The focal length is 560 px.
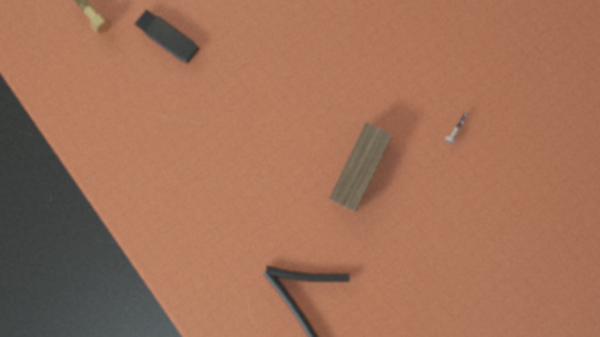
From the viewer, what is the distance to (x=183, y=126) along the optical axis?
0.427 m

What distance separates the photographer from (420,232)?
39.6 centimetres

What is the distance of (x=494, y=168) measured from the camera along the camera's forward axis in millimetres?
398

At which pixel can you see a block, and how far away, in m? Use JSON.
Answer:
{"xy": [360, 166], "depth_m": 0.394}

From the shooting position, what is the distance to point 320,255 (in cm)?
40.1

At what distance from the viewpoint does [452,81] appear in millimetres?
411

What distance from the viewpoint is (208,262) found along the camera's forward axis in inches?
16.09

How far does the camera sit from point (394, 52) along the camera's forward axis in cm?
41.9

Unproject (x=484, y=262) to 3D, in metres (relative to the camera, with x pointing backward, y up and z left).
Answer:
(-0.388, -0.066, -0.131)

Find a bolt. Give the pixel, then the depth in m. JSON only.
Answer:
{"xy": [455, 129], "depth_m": 0.400}

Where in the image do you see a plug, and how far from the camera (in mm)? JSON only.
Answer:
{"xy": [166, 36], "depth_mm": 432}

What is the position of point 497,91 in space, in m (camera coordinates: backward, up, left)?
(-0.406, 0.057, -0.146)

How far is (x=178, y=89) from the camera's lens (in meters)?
0.432
